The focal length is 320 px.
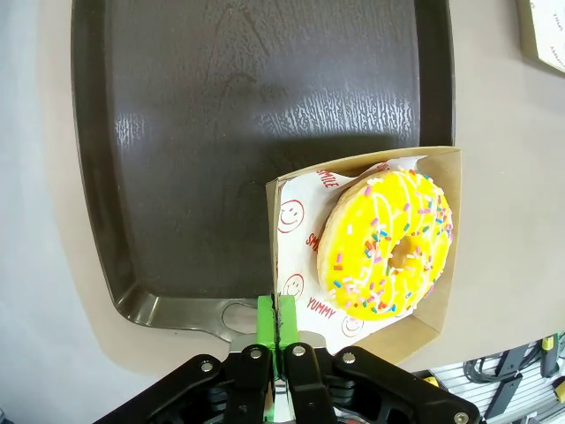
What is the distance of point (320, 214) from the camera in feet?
0.512

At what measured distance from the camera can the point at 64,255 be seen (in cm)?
28.4

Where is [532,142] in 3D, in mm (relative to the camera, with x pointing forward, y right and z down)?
(232, 239, -70)

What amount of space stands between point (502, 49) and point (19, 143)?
46.6 centimetres

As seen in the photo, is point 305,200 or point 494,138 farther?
point 494,138

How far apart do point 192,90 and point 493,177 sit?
26.7 cm

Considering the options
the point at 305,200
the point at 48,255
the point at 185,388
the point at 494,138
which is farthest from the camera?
the point at 48,255

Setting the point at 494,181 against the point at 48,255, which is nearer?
the point at 494,181

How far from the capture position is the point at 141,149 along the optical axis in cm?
23.9

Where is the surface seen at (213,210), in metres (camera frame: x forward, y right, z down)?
(0.254, -0.055, -0.004)

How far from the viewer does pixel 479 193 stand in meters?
0.250

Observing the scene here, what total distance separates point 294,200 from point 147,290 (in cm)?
20.8

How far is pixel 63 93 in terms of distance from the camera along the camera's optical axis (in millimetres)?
225

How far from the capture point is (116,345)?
12.35 inches

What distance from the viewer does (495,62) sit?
21.0 cm

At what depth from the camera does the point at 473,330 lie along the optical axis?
30.1 cm

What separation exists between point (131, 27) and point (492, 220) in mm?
358

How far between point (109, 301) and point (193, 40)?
264 millimetres

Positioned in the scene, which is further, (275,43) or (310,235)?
(275,43)

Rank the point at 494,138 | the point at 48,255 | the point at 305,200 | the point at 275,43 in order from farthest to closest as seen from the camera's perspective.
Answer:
the point at 48,255 > the point at 494,138 > the point at 275,43 > the point at 305,200

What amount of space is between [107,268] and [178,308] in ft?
0.251

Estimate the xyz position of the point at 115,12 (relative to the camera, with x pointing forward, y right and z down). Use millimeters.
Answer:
(200, -137, -167)

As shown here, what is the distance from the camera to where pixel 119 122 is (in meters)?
0.231
